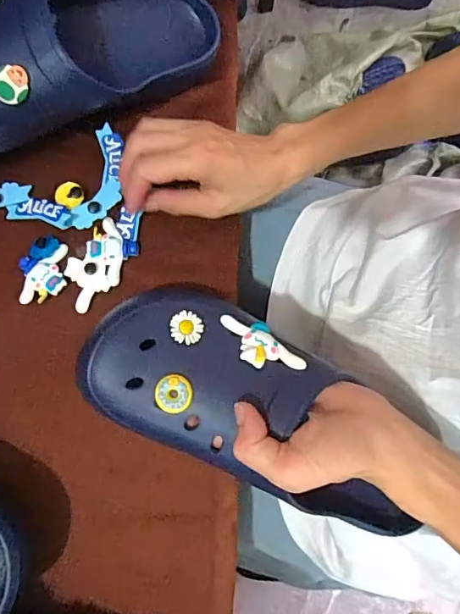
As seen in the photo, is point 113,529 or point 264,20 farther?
point 264,20

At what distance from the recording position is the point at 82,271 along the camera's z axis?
0.385m

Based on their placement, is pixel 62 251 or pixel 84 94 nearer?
pixel 84 94

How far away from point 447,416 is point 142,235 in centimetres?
27.8

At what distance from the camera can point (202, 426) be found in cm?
31.8

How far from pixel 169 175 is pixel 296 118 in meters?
0.787

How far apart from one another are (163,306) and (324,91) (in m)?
0.857

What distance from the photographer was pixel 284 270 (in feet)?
1.628

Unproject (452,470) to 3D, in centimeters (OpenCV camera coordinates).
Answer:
(12.9, 9.4, 30.8)

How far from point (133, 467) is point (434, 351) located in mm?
262

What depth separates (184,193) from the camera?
365 mm

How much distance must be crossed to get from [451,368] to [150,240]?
0.262 metres

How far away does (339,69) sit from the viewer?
1005 mm

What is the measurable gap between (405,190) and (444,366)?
0.193 m

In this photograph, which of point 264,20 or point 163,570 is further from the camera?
point 264,20

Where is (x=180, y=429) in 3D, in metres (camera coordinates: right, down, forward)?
(-0.034, 0.078, 0.318)

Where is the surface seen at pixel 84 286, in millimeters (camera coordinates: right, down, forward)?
(-122, -19, 384)

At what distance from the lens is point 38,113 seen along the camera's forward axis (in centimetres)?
34.1

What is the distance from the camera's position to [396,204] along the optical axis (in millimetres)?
495

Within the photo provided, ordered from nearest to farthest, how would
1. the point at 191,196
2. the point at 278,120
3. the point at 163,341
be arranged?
the point at 163,341
the point at 191,196
the point at 278,120

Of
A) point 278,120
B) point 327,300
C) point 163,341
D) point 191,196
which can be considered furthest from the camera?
point 278,120

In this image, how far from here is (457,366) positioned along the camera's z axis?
1.296 ft

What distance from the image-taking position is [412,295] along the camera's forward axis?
443 mm
